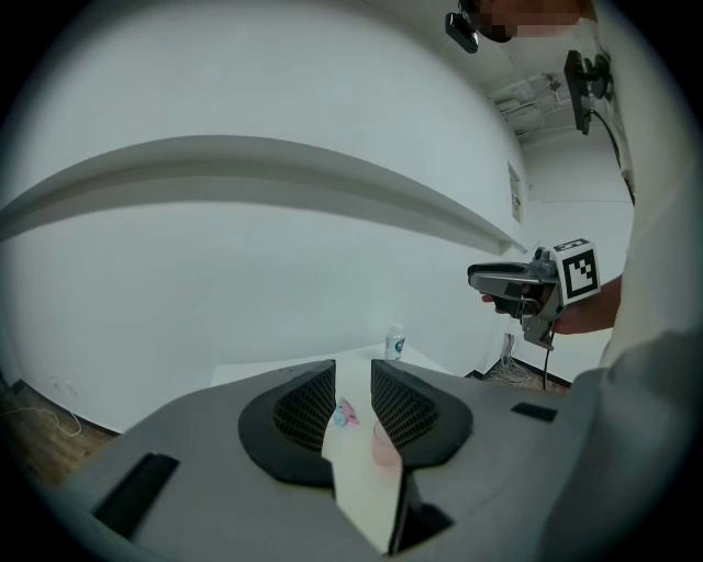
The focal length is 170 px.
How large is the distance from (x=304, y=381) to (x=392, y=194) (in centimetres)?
81.8

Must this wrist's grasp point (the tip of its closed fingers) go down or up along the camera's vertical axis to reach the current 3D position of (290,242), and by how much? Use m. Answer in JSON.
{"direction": "up", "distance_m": 0.197}

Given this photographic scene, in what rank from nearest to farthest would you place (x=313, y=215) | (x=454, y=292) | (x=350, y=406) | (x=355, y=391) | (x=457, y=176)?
(x=350, y=406) < (x=355, y=391) < (x=313, y=215) < (x=457, y=176) < (x=454, y=292)

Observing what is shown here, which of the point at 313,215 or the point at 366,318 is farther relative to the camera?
the point at 366,318

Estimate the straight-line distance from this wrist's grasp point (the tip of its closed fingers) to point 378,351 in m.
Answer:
0.648

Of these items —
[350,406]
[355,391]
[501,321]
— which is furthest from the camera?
[501,321]

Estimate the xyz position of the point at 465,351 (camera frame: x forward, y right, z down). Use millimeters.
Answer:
(1250, 990, 627)

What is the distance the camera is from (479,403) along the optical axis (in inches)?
1.91

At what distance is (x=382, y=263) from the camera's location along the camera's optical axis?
0.748m

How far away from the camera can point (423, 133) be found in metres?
0.563

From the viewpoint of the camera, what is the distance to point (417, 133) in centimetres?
55.1

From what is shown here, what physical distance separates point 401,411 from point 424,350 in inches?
41.77

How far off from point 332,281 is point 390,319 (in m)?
0.367

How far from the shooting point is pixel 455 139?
659mm

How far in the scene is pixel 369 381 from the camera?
504mm

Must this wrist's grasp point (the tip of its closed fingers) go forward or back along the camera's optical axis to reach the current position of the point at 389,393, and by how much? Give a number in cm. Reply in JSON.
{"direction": "back", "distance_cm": 2.1}

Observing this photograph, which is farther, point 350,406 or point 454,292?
point 454,292

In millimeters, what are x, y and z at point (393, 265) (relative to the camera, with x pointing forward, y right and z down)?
(775, 190, -79)

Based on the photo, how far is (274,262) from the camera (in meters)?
0.554

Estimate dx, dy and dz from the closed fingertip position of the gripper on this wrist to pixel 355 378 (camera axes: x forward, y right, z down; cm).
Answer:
(40.9, -0.3, 27.7)

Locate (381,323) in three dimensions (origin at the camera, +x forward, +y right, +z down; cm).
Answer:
(79.0, 13.6, 20.5)

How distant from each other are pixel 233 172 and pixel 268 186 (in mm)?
139

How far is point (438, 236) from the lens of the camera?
88.9cm

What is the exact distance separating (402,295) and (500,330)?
5.414ft

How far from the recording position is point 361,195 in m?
0.660

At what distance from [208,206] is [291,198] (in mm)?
298
